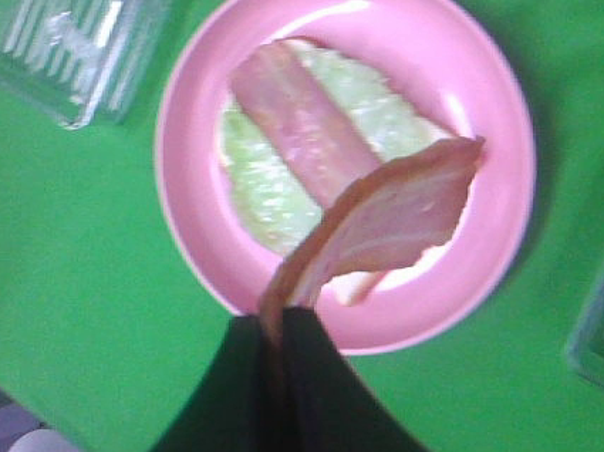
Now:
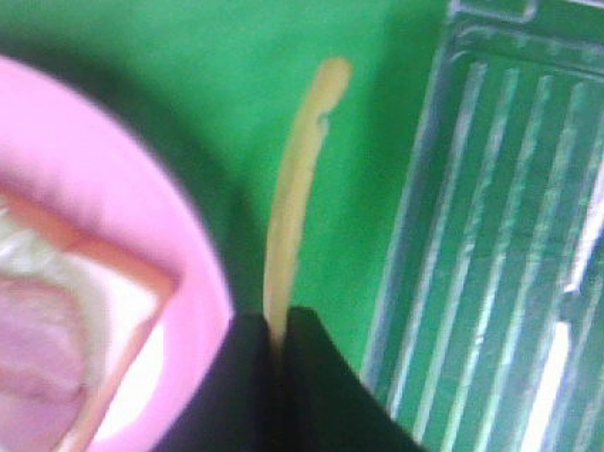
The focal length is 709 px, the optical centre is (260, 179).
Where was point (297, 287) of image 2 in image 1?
[573, 176]
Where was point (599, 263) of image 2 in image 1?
out of view
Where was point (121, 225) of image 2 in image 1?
[450, 112]
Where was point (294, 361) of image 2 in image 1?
on the gripper
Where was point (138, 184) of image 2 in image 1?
[470, 83]
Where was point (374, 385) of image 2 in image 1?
out of view
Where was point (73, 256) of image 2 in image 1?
[421, 117]
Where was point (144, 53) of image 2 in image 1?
[492, 0]
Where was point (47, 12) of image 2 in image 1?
out of view
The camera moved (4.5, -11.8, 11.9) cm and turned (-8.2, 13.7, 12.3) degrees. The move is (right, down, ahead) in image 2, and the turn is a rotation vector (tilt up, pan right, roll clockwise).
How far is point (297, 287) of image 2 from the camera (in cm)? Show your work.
Same point in image 1: (573, 176)
Lens distortion: small
Corrected for the turn = (573, 176) rotated by (8.2, -13.7, -12.3) degrees = (373, 32)
Disparity in y = 32 − 287 = -255 px
Pixels from centre = 32 − 179 = -147 px
Depth = (focal length × move down − pixels from centre × move ahead) ÷ disparity = (709 × (-11.8) − (-147) × 11.9) ÷ (-255) = (-8366.2 − (-1749.3)) ÷ (-255) = -6616.9 ÷ (-255) = 25.9 cm
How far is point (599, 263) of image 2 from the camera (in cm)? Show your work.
Same point in image 1: out of view, so can't triangulate
Depth ≈ 24.4 cm
